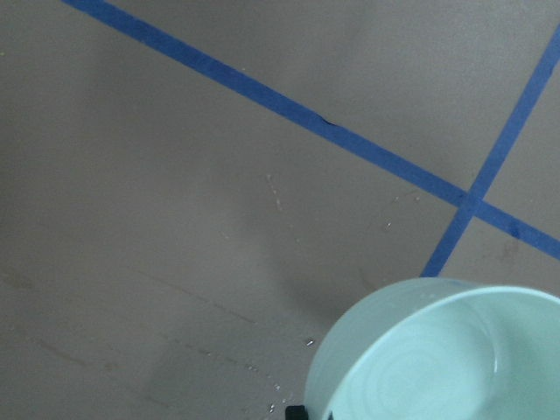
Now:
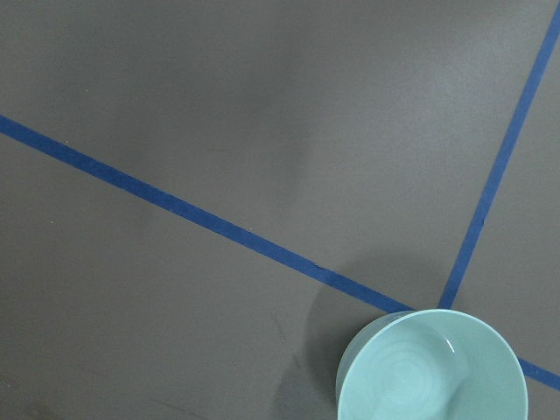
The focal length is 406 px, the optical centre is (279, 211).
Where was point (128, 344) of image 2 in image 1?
[18, 259]
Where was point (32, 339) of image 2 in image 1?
out of view
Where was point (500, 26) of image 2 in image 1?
out of view
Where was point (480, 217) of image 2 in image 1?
[530, 88]
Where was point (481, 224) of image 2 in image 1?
[530, 99]
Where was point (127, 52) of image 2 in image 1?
out of view
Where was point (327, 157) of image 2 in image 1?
out of view
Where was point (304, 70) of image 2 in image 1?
out of view
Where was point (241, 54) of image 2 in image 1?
out of view
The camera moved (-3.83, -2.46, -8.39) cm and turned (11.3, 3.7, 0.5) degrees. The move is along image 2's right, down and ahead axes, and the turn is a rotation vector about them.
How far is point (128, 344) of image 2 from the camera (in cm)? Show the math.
Same point in image 1: (18, 259)
Lens distortion: small
Corrected for the turn = (18, 259) rotated by (-11.3, -3.7, -0.5) degrees = (-33, 350)
Parallax in x = -33 - 128 = -161 px
Pixels from centre = -33 - 279 = -312 px
Depth = (focal length × move right - pixels from centre × move ahead) / parallax = (406 × (-3.83) - (-312) × (-8.39)) / (-161) = (-1554.98 - 2617.68) / (-161) = -4172.66 / (-161) = 25.9 cm
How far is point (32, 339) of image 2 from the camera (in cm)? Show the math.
Same point in image 1: out of view, so can't triangulate
Depth by eye ≈ 25.0 cm
